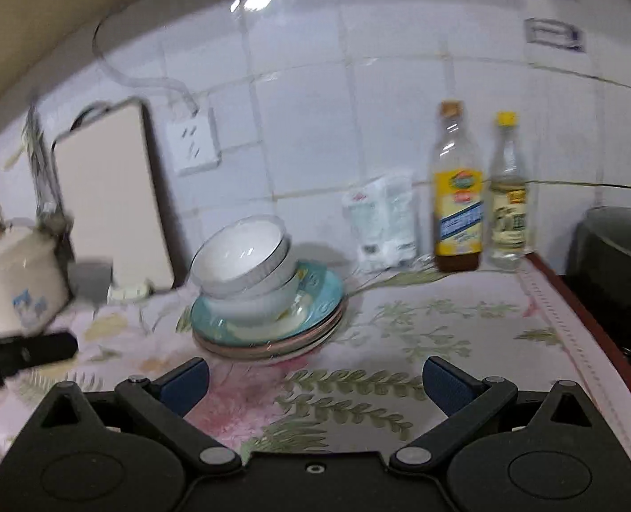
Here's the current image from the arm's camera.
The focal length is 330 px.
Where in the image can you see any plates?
[320, 295]

